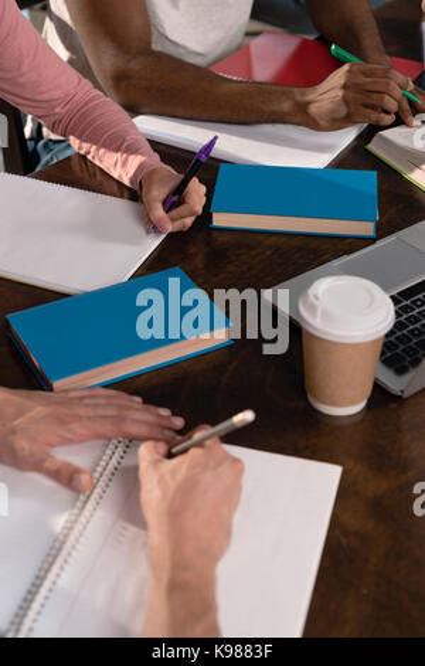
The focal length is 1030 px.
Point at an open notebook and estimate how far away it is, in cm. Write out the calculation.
Pixel: (251, 140)
Endpoints: (138, 126), (342, 149)
Apparent span = √((342 − 138)² + (149 − 126)²) = 205 px
True span ≈ 26.1 cm
Distance = focal length × true span / apparent span = 1030 × 26.1 / 205 = 131.1 cm
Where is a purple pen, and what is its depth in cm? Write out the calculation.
Pixel: (189, 177)
Endpoints: (150, 233), (217, 136)
Apparent span = √((217 − 150)² + (233 − 136)²) = 118 px
True span ≈ 13.2 cm
Distance = focal length × true span / apparent span = 1030 × 13.2 / 118 = 115.2 cm
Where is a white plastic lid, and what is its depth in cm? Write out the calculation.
Pixel: (346, 309)
Endpoints: (298, 305), (394, 315)
Apparent span = √((394 − 298)² + (315 − 305)²) = 97 px
True span ≈ 8.2 cm
Distance = focal length × true span / apparent span = 1030 × 8.2 / 97 = 87.1 cm
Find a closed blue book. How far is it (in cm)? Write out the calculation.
Pixel: (119, 330)
Endpoints: (20, 350), (221, 313)
Apparent span = √((221 − 20)² + (350 − 313)²) = 204 px
True span ≈ 19.8 cm
Distance = focal length × true span / apparent span = 1030 × 19.8 / 204 = 100.0 cm
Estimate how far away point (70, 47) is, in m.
1.67
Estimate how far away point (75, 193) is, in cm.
121.4
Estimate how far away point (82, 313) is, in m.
1.01
